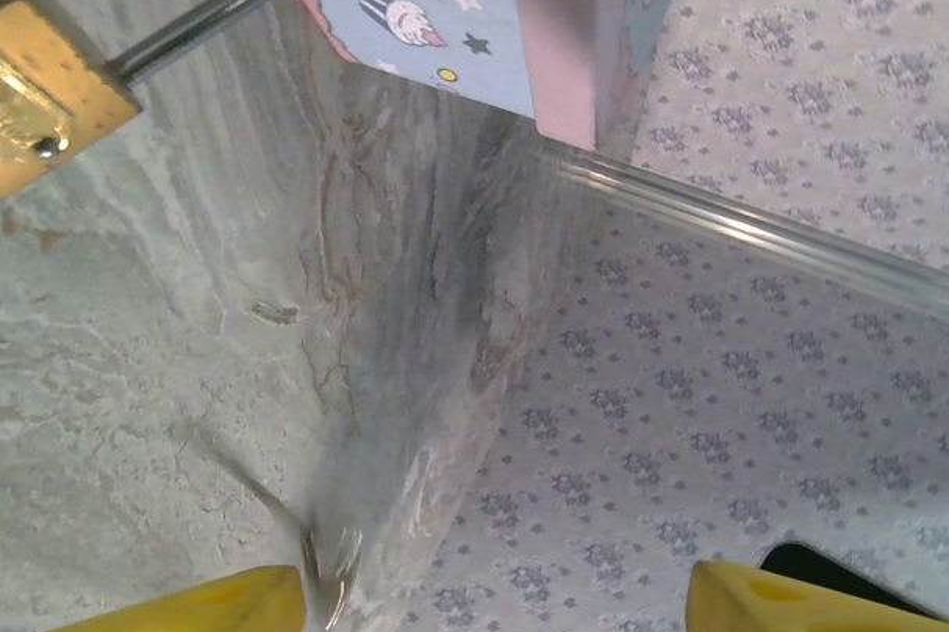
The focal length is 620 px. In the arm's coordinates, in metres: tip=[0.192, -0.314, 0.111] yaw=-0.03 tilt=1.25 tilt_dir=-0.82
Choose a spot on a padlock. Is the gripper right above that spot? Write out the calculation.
Padlock: at (30, 91)
Spot straight below the gripper: (7, 349)
Gap right in the picture ≈ 0.029 m
Gap up in the picture ≈ 0.041 m
Picture right, in the arm's axes = (cos(yaw), sin(yaw)) = (cos(-0.03), sin(-0.03)) = (1.000, -0.030)
Picture up, in the arm's axes = (-sin(yaw), cos(yaw)) = (0.030, 1.000)
Move = gap right · picture right + gap up · picture up = 0.029 · (1.000, -0.030) + 0.041 · (0.030, 1.000) = (0.030, 0.040) m
Target = tip + move = (0.192, -0.314) + (0.030, 0.040) = (0.222, -0.274) m
Distance to move = √(0.030² + 0.040²) = 0.050 m
Lined up (within 0.02 m)? 0.050 ≥ 0.02, so no
